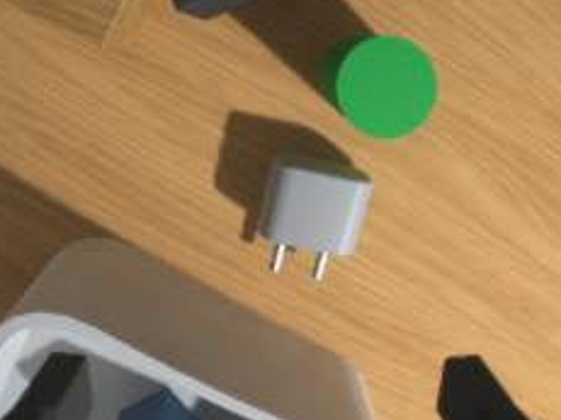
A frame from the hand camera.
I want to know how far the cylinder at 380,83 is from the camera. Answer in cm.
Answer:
18.1 cm from the camera.
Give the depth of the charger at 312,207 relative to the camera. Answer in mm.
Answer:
218 mm, roughly.
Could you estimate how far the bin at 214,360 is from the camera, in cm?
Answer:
Its depth is about 20.4 cm.
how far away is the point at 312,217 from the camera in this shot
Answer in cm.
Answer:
Its depth is about 21.9 cm.
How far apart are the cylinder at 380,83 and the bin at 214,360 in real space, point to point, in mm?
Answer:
118 mm or so.
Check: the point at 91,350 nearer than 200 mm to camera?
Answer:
No.
